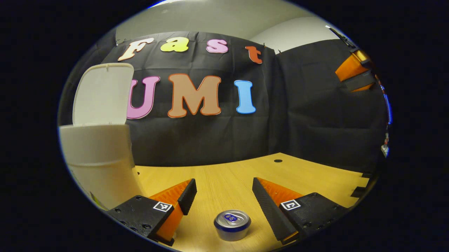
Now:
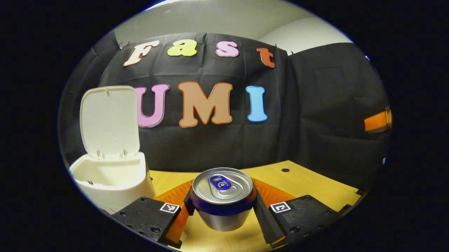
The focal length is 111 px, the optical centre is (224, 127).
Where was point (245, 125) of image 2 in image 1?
[233, 117]
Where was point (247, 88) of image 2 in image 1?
[236, 82]
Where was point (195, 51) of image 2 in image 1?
[186, 48]
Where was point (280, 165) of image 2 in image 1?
[271, 157]
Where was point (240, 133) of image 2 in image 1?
[229, 125]
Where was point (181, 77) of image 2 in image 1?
[172, 70]
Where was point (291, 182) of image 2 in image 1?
[287, 171]
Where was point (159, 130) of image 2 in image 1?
[147, 122]
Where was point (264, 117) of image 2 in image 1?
[253, 109]
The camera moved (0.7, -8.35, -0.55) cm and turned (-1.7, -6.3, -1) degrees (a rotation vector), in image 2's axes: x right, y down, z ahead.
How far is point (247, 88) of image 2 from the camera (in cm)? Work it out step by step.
Same point in image 1: (236, 82)
Lens distortion: too large to triangulate
Depth: about 72.0 cm
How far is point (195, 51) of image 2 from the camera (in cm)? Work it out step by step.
Same point in image 1: (186, 48)
Lens distortion: too large to triangulate
Depth: about 61.6 cm
